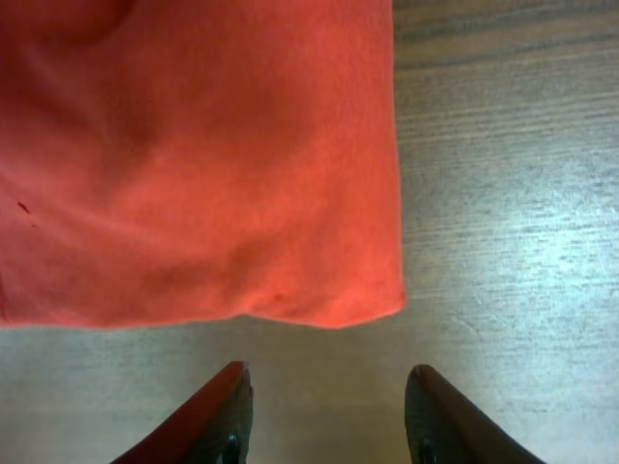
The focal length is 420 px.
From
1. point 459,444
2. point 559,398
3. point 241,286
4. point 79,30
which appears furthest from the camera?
point 559,398

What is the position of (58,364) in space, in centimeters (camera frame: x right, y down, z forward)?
(-14.6, 7.7, 24.8)

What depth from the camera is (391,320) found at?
0.209 meters

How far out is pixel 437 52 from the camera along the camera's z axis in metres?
0.146

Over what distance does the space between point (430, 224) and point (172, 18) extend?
0.407 ft

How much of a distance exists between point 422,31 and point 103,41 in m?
0.105

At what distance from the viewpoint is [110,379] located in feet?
0.823

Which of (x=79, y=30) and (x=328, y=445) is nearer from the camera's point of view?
(x=79, y=30)

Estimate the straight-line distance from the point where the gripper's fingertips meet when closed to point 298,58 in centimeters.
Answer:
9.6

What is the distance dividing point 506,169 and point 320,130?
8.0 cm

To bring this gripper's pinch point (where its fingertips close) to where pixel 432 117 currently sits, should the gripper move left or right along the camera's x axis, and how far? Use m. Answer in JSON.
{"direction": "right", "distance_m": 0.043}

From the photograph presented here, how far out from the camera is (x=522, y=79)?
0.482ft

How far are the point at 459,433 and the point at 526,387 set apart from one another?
0.197m

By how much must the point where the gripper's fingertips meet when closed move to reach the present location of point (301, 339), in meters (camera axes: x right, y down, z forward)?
(-0.008, 0.022, 0.125)

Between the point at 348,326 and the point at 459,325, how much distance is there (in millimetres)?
56

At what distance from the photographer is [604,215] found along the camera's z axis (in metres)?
0.170

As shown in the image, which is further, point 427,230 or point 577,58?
point 427,230

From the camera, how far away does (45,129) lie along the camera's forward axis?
0.148m

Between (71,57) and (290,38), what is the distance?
0.237 ft

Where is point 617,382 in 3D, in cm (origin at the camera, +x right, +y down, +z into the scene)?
(16.5, 8.1, 21.6)

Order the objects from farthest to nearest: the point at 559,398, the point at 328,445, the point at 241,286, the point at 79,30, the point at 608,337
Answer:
the point at 328,445
the point at 559,398
the point at 608,337
the point at 241,286
the point at 79,30

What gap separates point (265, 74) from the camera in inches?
5.24

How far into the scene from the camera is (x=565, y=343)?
20.6cm

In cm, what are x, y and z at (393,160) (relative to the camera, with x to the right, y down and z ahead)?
(3.3, -2.8, 16.1)

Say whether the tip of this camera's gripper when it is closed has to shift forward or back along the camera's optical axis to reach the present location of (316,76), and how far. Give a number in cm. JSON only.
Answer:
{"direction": "forward", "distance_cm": 3.8}

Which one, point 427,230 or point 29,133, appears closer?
point 29,133

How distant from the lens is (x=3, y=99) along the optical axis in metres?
0.146
